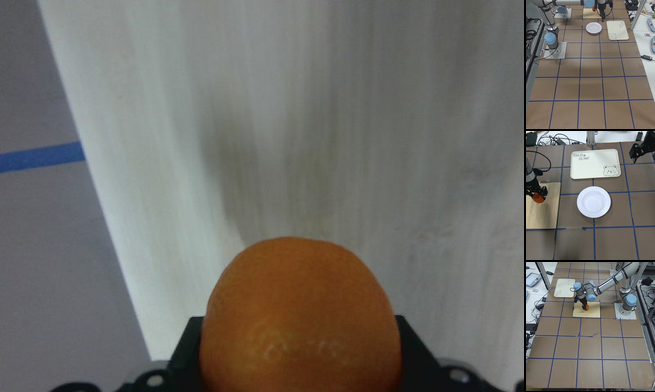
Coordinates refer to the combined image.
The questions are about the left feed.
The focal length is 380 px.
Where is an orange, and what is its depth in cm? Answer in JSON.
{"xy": [302, 313], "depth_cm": 11.4}
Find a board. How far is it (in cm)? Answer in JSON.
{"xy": [369, 123], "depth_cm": 16.4}
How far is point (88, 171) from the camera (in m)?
0.192
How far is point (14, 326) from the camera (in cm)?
24.4
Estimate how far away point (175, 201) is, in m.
0.187
